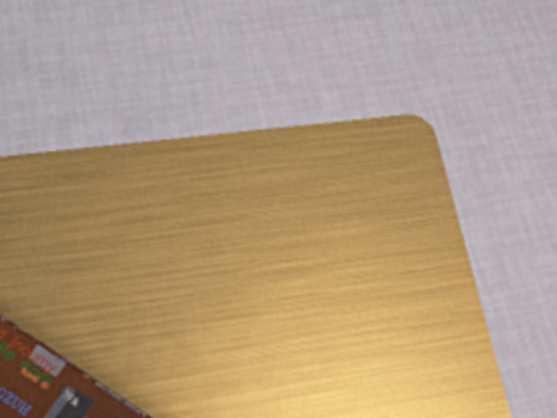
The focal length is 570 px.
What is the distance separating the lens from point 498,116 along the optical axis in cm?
32.3

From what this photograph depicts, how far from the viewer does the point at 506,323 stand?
0.917ft

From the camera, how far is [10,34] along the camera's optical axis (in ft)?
0.996

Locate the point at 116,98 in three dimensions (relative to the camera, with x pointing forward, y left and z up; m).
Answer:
(0.298, 0.084, 0.056)

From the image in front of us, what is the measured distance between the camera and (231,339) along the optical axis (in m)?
0.259

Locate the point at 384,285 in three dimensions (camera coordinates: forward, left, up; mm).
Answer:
(278, -52, -38)

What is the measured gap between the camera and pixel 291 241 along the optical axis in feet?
0.920

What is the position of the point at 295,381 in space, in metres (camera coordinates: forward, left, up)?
(0.255, -0.008, -0.080)

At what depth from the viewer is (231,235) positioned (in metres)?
0.278

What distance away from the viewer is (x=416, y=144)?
0.310 metres

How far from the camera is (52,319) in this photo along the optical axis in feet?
0.826

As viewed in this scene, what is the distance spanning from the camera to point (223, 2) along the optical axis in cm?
32.8
